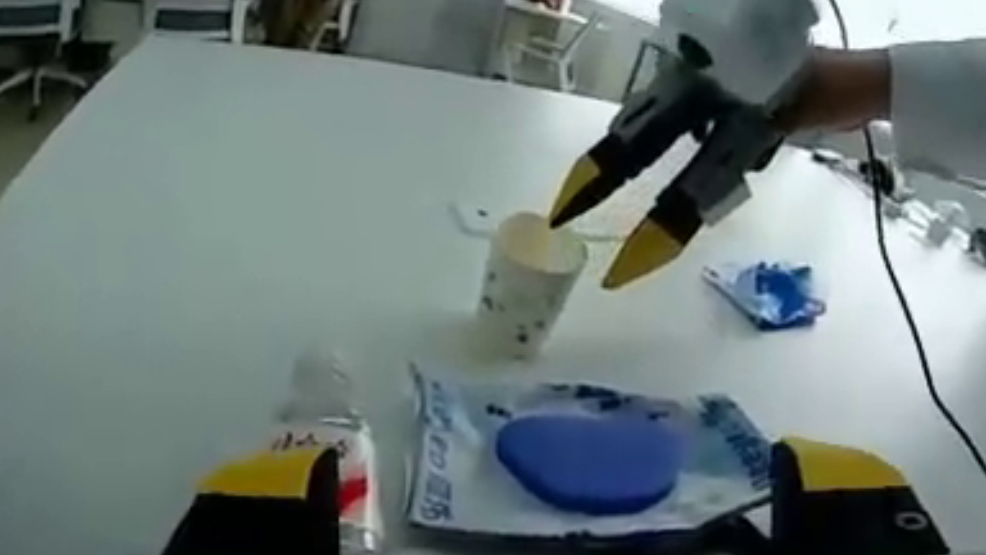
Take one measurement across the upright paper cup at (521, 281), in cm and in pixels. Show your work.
Physical span ≈ 5.6 cm
Endpoints: (486, 263), (564, 303)
Apparent span = √((564 - 486)² + (303 - 263)²) = 88 px
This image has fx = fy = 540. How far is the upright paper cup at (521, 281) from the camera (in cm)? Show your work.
Depth = focal length × physical span / apparent span = 540 × 5.6 / 88 = 34.4 cm
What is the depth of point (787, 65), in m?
0.254
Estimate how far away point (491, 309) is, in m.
0.354
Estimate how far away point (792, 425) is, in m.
0.382
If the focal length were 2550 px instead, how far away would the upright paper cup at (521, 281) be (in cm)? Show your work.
Depth = focal length × physical span / apparent span = 2550 × 5.6 / 88 = 162.3 cm
